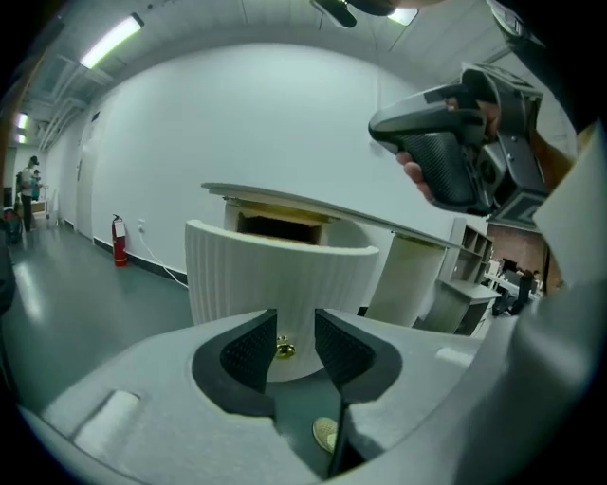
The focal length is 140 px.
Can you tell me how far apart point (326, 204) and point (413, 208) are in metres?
1.056

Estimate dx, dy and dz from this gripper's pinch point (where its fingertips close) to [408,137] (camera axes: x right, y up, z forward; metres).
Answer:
(0.095, 0.155, -0.007)

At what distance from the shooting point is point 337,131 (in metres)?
0.794

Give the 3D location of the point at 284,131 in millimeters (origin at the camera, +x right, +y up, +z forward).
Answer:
(-122, 704, 779)

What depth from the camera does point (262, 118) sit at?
74.8 centimetres

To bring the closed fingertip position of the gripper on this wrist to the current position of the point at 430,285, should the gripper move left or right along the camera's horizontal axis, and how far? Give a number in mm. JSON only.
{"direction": "right", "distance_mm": 594}

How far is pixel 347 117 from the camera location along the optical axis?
77.4 cm

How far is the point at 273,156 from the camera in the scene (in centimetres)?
81.2

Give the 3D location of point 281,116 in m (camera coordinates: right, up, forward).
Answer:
(-0.143, 0.818, 0.752)

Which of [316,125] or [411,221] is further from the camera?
[411,221]

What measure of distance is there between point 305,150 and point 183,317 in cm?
130.1

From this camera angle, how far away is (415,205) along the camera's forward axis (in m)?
0.937

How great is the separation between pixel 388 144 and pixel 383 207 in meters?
0.942

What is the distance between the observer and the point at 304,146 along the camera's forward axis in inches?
31.84

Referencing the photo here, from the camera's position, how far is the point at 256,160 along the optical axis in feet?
2.659

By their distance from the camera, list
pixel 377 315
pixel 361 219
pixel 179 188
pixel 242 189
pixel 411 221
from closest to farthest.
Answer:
pixel 242 189
pixel 361 219
pixel 377 315
pixel 179 188
pixel 411 221

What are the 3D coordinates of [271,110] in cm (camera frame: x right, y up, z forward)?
(-20.8, 86.6, 73.8)

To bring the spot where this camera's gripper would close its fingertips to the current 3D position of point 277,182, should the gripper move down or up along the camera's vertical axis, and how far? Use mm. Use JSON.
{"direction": "up", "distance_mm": 421}

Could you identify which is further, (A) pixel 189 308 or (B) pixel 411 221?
(B) pixel 411 221

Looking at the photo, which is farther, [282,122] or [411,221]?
[411,221]

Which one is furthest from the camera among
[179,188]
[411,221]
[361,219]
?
[411,221]

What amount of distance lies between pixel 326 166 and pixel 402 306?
0.905 meters

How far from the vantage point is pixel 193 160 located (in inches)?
30.17

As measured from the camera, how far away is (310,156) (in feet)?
2.709

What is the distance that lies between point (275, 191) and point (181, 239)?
105.7cm

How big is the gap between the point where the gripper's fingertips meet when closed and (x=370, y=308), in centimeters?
83.9

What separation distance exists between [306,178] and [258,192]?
0.675 meters
